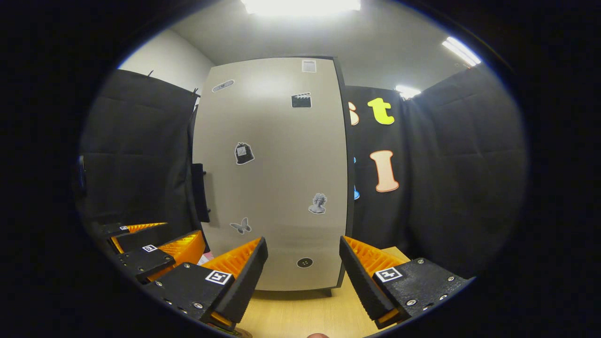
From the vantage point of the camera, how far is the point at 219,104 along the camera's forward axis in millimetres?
214

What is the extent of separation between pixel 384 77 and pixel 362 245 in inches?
71.23

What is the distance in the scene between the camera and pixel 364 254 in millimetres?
100

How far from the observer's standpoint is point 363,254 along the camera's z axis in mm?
101

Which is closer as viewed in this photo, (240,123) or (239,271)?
(239,271)

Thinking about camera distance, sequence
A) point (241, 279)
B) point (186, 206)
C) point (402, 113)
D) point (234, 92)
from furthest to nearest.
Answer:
point (402, 113)
point (186, 206)
point (234, 92)
point (241, 279)

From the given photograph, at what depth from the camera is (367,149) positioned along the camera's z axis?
3.206 feet

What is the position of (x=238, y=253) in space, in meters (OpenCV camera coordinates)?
(-0.054, 0.079, 0.104)

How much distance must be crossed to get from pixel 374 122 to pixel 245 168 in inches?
45.83

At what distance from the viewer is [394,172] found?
35.33 inches

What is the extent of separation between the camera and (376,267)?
3.05 inches

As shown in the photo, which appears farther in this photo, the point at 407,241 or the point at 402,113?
the point at 402,113

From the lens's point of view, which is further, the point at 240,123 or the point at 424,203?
the point at 424,203

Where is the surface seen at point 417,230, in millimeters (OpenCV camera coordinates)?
(768, 437, 700)

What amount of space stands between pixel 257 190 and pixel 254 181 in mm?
17

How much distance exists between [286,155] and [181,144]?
58.8 cm

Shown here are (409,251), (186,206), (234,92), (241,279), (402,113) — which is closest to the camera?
(241,279)

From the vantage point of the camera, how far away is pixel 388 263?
7.8 cm

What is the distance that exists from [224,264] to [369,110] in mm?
1389

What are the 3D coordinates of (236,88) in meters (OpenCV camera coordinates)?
(-0.117, -0.173, 0.216)

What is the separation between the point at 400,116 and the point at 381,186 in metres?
0.79

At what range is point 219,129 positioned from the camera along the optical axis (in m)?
0.22

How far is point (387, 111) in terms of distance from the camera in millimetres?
1083
